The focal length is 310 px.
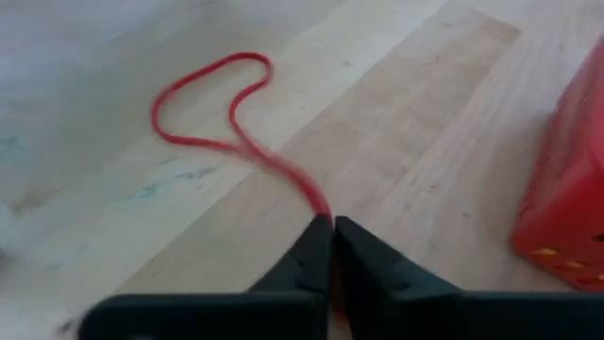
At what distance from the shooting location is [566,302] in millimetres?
35

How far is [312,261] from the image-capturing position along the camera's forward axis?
0.071 m

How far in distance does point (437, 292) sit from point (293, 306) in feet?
0.112

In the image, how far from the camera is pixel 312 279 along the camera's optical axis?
0.206ft

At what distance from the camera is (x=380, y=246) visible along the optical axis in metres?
0.081

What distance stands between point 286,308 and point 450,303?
0.020m

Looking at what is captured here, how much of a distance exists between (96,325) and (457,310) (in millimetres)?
42

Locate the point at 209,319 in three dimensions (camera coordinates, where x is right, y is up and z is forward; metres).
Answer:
(-0.011, -0.017, 0.035)

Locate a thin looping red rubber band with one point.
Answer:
(209, 105)

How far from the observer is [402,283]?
6.0 centimetres

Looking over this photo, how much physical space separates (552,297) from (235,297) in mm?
37

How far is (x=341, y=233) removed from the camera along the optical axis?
0.295ft

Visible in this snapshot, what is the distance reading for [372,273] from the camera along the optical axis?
6.5cm

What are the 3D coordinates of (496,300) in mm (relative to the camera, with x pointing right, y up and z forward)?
(22, -15, 35)

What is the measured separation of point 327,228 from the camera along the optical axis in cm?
9.4
